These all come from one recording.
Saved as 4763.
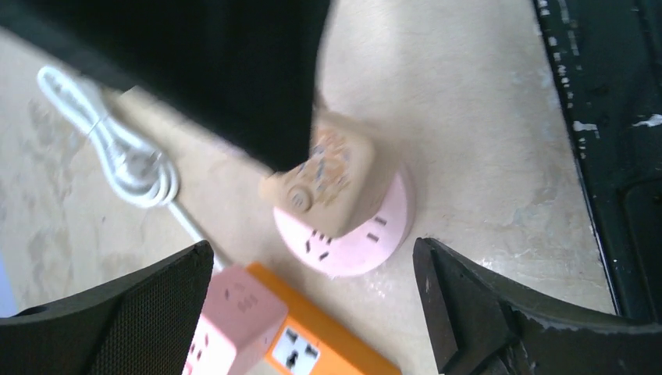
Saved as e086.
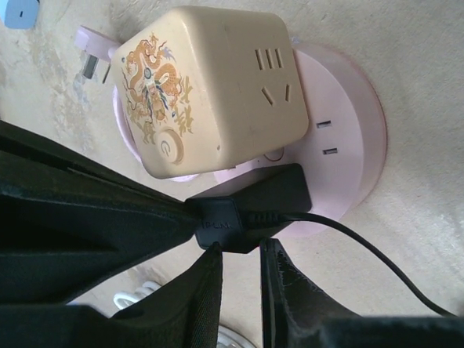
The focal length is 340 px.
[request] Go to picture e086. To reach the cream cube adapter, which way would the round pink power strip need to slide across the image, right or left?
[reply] Left
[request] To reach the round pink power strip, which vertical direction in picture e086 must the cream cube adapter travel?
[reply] Down
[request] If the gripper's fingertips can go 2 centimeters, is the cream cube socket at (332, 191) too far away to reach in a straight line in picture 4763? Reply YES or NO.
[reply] YES
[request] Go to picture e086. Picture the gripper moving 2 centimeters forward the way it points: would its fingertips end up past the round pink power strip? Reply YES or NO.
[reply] NO
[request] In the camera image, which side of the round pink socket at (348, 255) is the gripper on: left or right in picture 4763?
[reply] Left
